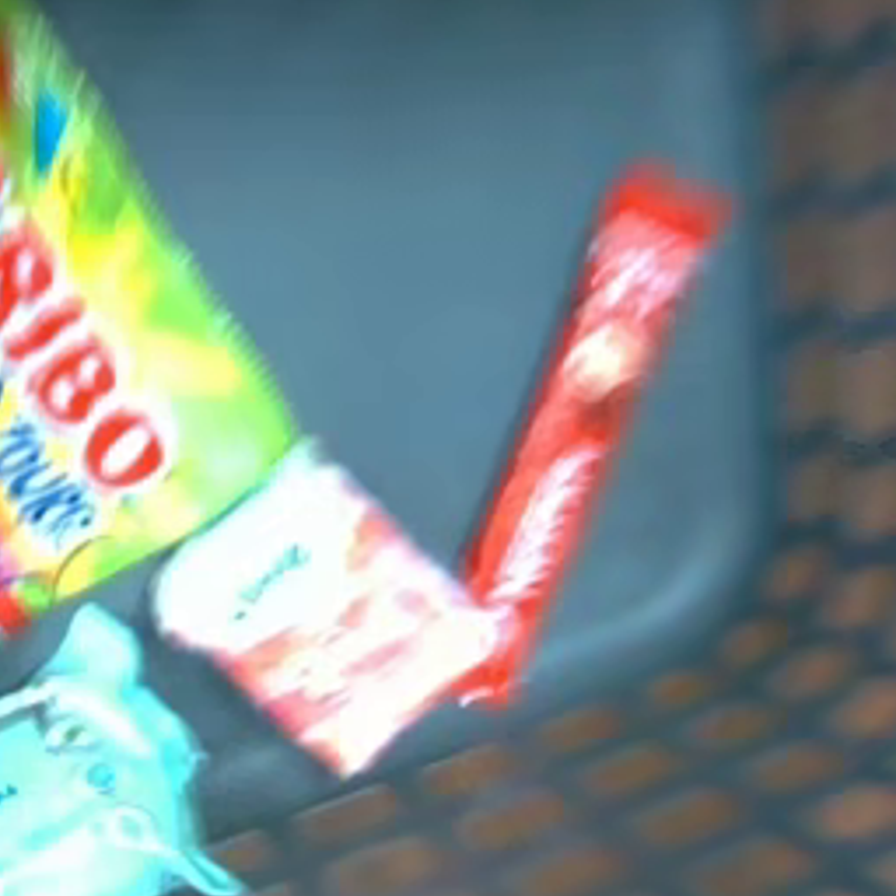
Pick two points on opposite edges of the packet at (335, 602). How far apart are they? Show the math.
Physical size ≈ 5.7 cm
Edge pixels: (249, 691), (400, 535)
Apparent size = √((400 - 249)² + (691 - 535)²) = 217 px
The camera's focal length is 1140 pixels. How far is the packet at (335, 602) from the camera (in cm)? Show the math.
Distance = focal length × physical size / apparent size = 1140 × 5.7 / 217 = 29.9 cm
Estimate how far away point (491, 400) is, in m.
0.312
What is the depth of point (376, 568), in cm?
30.1
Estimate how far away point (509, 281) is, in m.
0.308
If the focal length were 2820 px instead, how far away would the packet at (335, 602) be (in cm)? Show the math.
Distance = focal length × physical size / apparent size = 2820 × 5.7 / 217 = 74.1 cm
